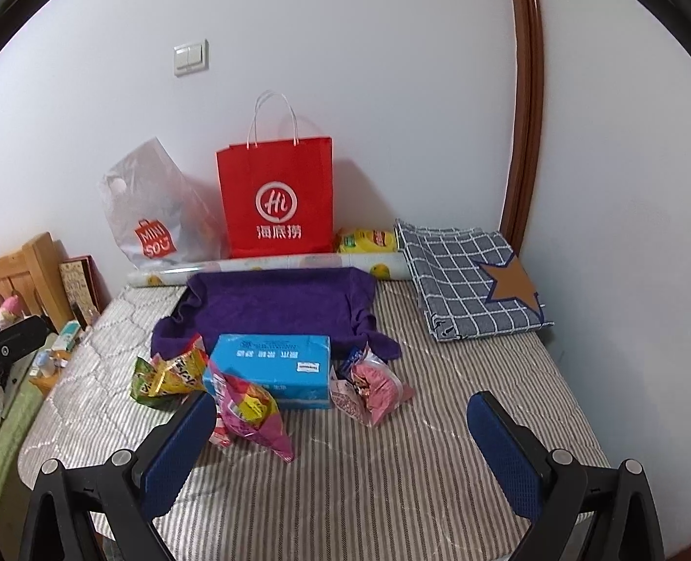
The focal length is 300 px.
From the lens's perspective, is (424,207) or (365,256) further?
(424,207)

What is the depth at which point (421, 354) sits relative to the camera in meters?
0.444

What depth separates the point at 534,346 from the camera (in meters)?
0.458

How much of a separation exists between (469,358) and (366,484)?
0.846ft

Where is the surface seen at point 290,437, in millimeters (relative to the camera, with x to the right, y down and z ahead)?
(-66, 185, 316)

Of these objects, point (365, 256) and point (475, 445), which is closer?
point (475, 445)

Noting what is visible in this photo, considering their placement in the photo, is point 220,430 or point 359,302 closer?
point 220,430

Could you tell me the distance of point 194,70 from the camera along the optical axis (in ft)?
1.688

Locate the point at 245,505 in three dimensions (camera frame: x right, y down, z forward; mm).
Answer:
(-106, 234, 237)

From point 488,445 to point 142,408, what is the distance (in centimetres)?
43.4

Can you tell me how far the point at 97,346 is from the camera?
16.63 inches

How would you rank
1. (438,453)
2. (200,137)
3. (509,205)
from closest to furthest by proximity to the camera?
(438,453) → (200,137) → (509,205)

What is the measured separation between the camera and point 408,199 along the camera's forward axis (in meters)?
0.716

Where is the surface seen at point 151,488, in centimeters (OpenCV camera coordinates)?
(-5.2, 5.4, 5.2)

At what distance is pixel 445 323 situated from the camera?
461 mm

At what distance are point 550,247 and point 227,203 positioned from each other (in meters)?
0.725

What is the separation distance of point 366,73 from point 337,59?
0.233 feet

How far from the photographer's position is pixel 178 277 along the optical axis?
22.85 inches

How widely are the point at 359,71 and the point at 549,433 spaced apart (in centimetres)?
76.4

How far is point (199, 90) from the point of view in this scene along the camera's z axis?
544mm

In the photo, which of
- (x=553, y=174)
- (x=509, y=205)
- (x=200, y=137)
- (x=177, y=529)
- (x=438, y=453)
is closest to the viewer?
(x=177, y=529)

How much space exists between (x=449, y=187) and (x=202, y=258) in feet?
2.001

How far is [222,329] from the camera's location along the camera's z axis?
0.478 m
